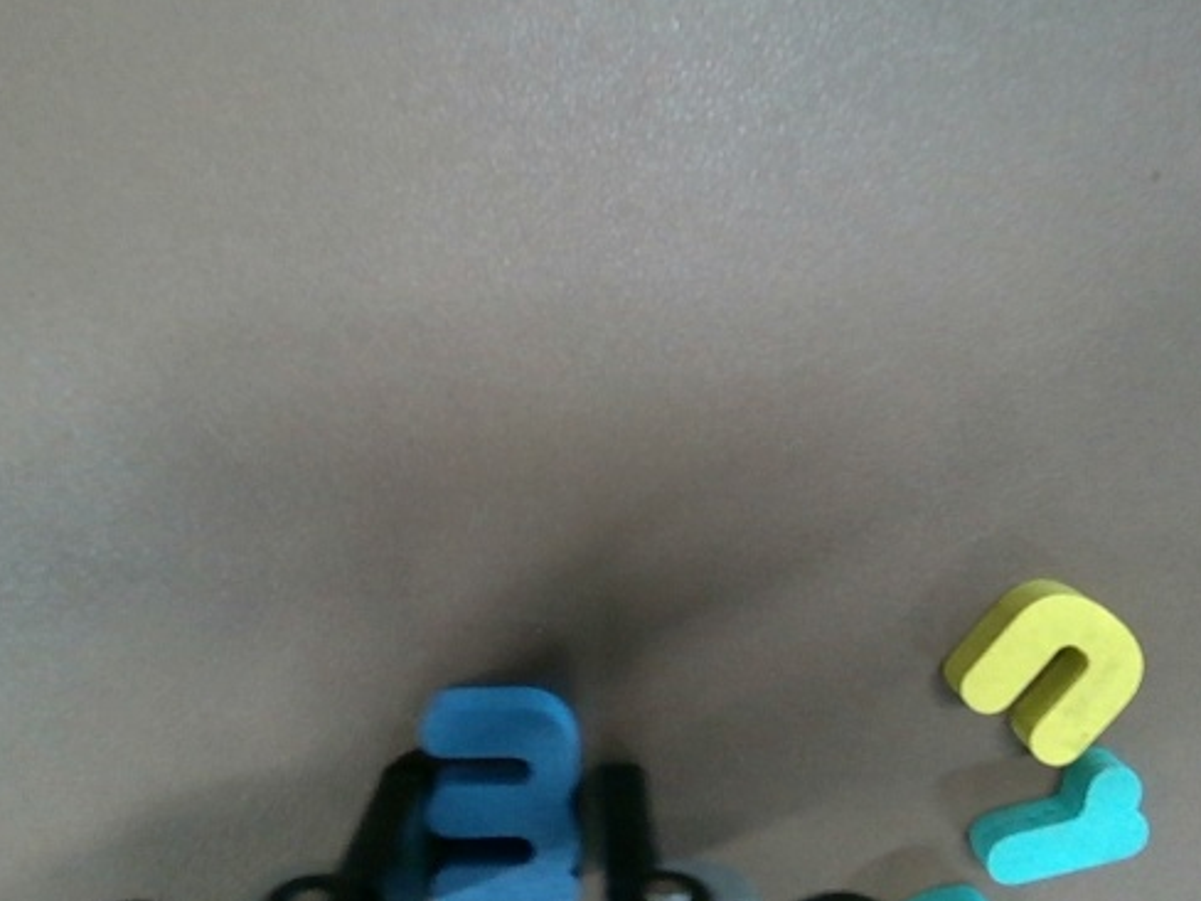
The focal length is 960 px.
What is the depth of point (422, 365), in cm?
14.3
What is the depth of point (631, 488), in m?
0.146
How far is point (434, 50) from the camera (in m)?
0.134
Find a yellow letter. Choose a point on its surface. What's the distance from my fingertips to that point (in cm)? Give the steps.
Where the fingertips would meet: pixel (513, 817), depth ~ 16.4 cm
Yellow letter: pixel (1047, 668), depth ~ 15.1 cm
Forward = object depth - fingertip depth = 15.1 - 16.4 = -1.3 cm
Right of the fingertips ~ 8.6 cm
Down from the fingertips ~ -2.8 cm
Total distance = sqrt(forward**2 + right**2 + down**2) = sqrt((-1.3)**2 + 8.6**2 + (-2.8)**2) = 9.1 cm
